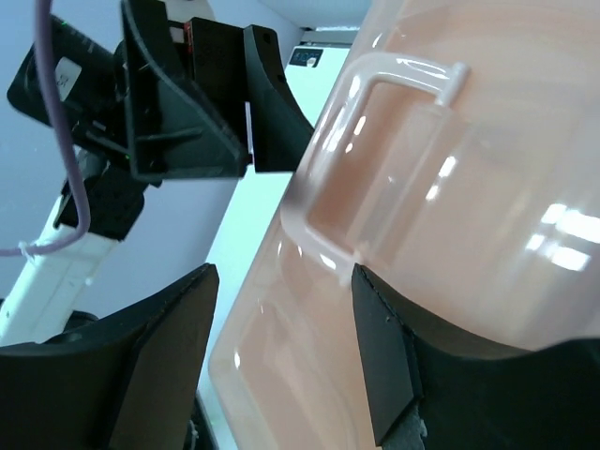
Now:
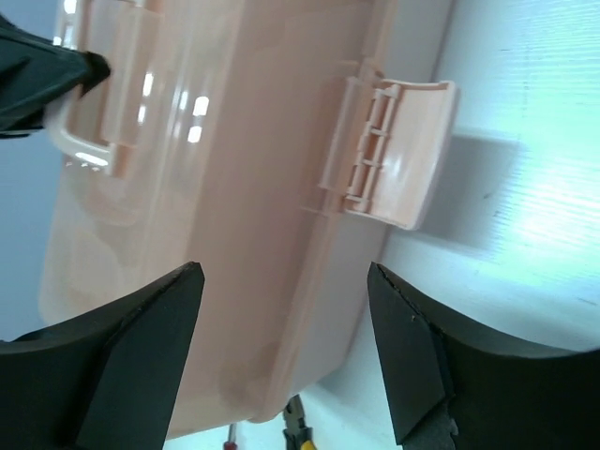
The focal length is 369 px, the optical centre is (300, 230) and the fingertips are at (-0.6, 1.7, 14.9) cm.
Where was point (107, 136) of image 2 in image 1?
[352, 243]
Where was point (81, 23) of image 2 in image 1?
[358, 109]
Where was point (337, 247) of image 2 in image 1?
out of view
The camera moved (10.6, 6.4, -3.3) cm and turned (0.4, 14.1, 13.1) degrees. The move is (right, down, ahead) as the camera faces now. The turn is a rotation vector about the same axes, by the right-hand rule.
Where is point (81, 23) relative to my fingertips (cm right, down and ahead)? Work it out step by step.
Match in image 1: (358, 109)
Lens distortion: small
Without the rotation = (358, 109) rotated by (-0.4, -14.1, -13.1) degrees = (239, 112)
Parallax in x = 239 - 81 = 158 px
Pixels from centre = 239 - 300 = -61 px
Depth = (focal length · move right - pixels from centre · move ahead) / parallax = (369 · 10.6 - (-61) · (-3.3)) / 158 = (3911.4 - 201.3) / 158 = 3710.1 / 158 = 23.5 cm
Right of the camera ≈ -14.2 cm
Down from the camera ≈ -13.4 cm
From the fingertips = (right, down, depth) - fingertips = (-14.2, -13.4, 23.5) - (-0.6, 1.7, 14.9) = (-13.6, -15.1, 8.6) cm
Between the fingers? no
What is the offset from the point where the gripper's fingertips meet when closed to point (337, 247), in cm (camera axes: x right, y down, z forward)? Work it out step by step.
Match in image 1: out of view, so can't triangulate
Depth by eye ≈ 26.2 cm
Right of the camera = (x - centre x) · depth / focal length = (337 - 300) · 26.2 / 369 = 2.6 cm
Down from the camera = (y - centre y) · depth / focal length = (247 - 230) · 26.2 / 369 = 1.2 cm
From the fingertips = (right, down, depth) - fingertips = (2.6, 1.2, 26.2) - (-0.6, 1.7, 14.9) = (3.2, -0.5, 11.3) cm
Between the fingers? no
